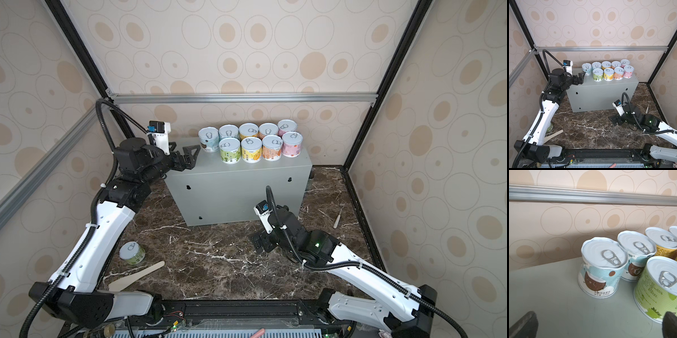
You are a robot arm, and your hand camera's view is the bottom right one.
**Question:** What would you say the width of the pale teal can at <600, 270> is? Report lengths in cm. Roughly is fine. Answer in JSON.
**Answer:** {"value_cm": 6}

**Question:** distance camera the pale teal can at <600, 270>
Report lengths in cm. Roughly is fine. Answer in JSON.
**Answer:** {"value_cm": 17}

